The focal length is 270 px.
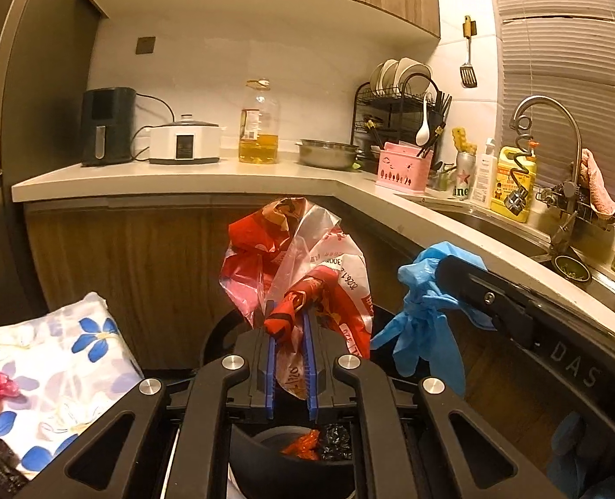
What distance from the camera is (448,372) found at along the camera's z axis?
0.482 feet

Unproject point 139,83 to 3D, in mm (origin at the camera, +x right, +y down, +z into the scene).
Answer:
(-722, -731, 863)

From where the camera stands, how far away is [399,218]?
0.492 m

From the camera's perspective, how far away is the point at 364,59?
115.7 centimetres

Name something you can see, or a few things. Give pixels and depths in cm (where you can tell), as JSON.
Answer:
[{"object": "black trash bin", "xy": [275, 463], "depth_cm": 13.9}, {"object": "blue-flowered cloth", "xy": [63, 361]}, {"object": "countertop", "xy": [213, 176], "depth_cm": 64.0}]

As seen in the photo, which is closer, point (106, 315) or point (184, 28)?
point (106, 315)

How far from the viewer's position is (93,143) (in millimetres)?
683

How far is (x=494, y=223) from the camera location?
70.0cm

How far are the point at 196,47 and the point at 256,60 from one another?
28.6 centimetres

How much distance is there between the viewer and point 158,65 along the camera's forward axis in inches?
33.97

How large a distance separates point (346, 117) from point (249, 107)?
1.813 feet

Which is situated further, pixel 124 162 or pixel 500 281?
pixel 124 162

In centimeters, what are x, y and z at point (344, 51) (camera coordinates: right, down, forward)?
(20.6, -99.7, 111.2)

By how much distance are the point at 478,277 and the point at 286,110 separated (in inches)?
49.02

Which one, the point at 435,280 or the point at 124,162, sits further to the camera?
the point at 124,162

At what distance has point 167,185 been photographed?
0.605m

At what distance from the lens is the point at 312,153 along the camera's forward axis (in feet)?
3.522

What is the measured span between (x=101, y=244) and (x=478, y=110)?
1356mm
